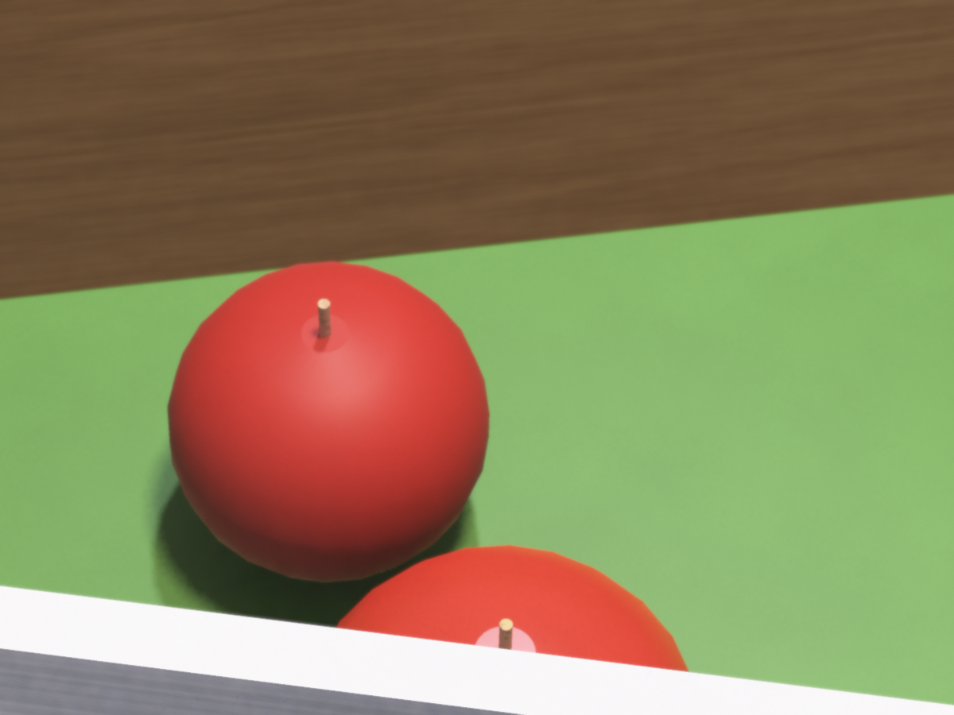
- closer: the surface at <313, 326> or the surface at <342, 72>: the surface at <313, 326>
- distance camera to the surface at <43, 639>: 48 centimeters
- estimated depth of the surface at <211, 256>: 107 centimeters
